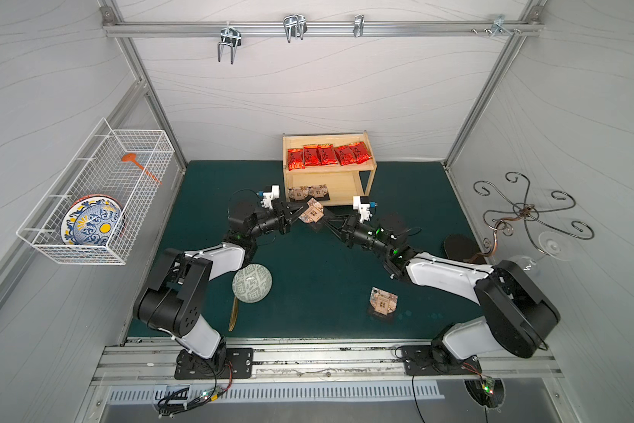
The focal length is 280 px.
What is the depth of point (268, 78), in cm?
96.5
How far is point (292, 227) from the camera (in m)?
0.795
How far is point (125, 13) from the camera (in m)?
0.817
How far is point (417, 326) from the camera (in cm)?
82.2
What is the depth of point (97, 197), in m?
0.613
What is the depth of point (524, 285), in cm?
46.7
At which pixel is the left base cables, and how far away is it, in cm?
(175, 402), 70.1 cm
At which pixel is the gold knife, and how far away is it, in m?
(231, 322), 0.818 m
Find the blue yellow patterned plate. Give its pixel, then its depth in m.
(95, 219), 0.635 m
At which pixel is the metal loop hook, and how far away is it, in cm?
(297, 22), 77.6 cm
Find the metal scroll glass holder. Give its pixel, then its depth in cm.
(515, 192), 72.4 cm
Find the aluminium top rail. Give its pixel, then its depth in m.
(110, 28), 0.781 m
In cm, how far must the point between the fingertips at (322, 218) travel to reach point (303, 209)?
6.1
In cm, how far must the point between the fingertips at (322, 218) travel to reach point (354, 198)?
10.9
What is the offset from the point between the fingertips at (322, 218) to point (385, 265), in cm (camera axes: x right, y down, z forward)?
14.9, 10.3, -10.6
